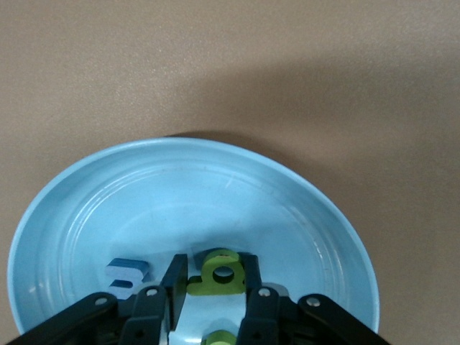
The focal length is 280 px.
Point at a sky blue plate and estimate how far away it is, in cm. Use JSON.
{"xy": [154, 199], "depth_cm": 15.5}
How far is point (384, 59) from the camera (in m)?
0.131
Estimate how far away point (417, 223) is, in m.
0.152
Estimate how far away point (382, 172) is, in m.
0.146
